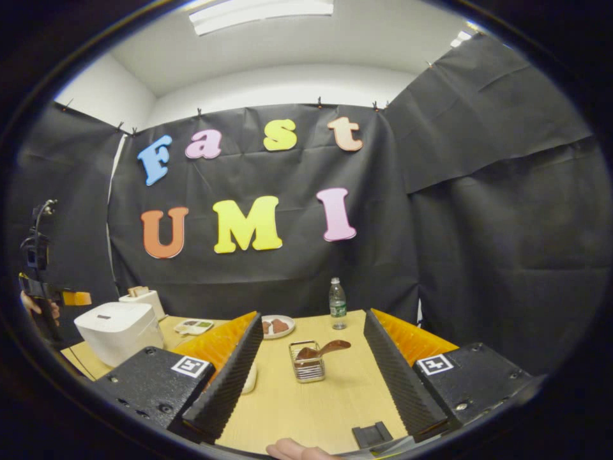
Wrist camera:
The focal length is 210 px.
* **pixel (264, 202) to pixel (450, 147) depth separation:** 331 millimetres
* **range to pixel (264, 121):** 1085 millimetres
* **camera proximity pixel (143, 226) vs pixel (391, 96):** Pixel (143, 226)
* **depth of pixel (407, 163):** 1051 millimetres
